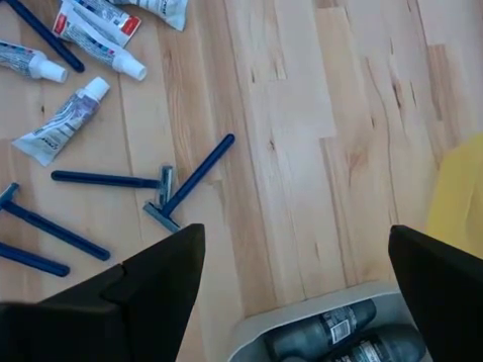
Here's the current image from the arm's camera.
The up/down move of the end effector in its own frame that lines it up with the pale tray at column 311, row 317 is 169 mm down.
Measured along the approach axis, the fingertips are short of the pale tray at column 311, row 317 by 146 mm.
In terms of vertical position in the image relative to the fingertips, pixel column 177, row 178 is further up.
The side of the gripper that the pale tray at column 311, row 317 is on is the right.
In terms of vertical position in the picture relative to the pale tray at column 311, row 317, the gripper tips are further up.
